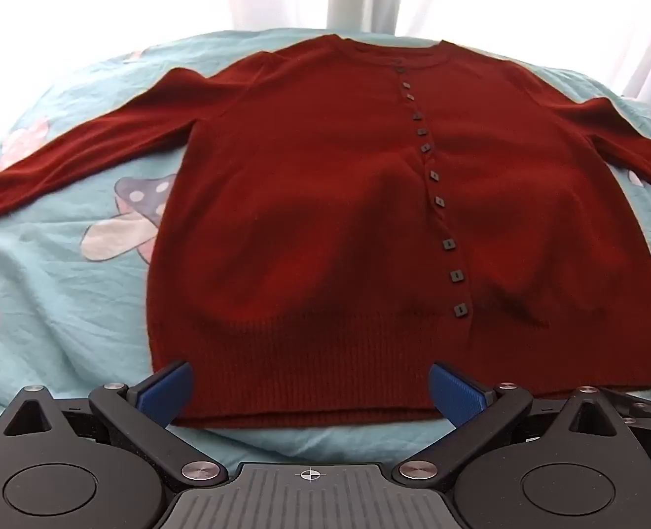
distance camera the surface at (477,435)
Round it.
7 cm

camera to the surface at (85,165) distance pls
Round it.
37 cm

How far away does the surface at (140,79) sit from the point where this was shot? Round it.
48 cm

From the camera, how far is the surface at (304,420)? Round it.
24 cm

